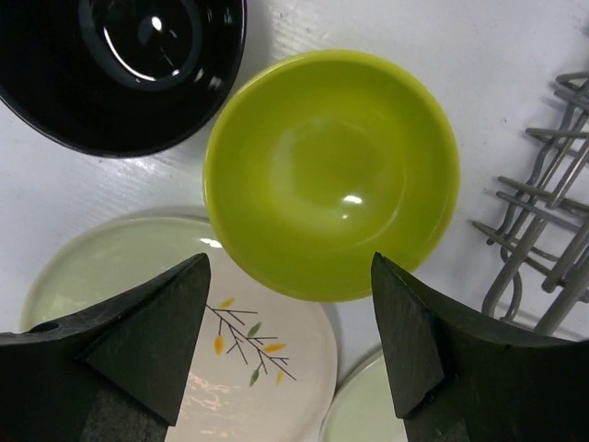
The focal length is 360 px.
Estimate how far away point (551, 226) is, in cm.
22.1
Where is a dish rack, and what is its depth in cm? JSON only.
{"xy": [535, 207], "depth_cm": 20.8}
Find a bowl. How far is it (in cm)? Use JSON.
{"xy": [332, 168], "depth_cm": 19.7}
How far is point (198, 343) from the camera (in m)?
0.243
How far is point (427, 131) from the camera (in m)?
0.159
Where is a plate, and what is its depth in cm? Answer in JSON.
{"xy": [260, 386], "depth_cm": 25.4}
